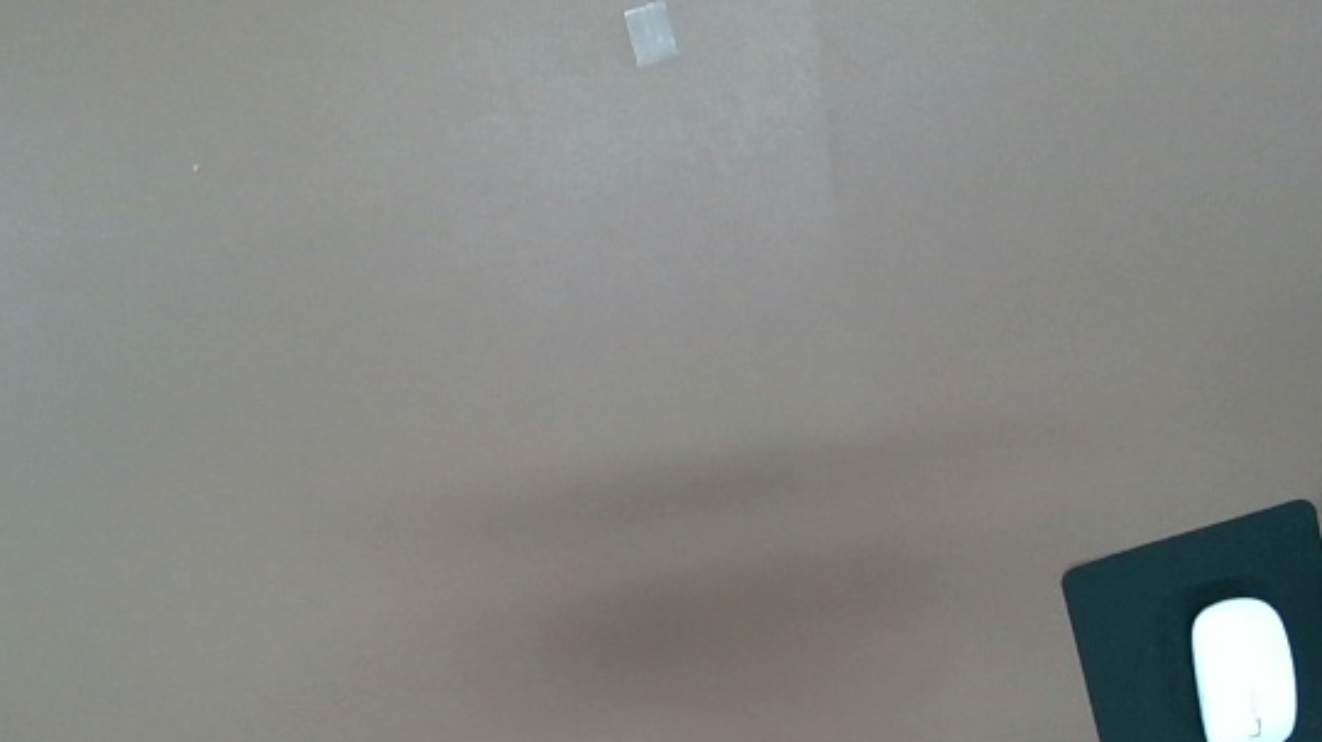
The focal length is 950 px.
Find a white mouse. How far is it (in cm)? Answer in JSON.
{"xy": [1244, 664], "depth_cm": 59.6}
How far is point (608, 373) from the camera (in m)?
0.58
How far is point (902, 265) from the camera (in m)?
0.56
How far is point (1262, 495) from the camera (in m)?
0.59
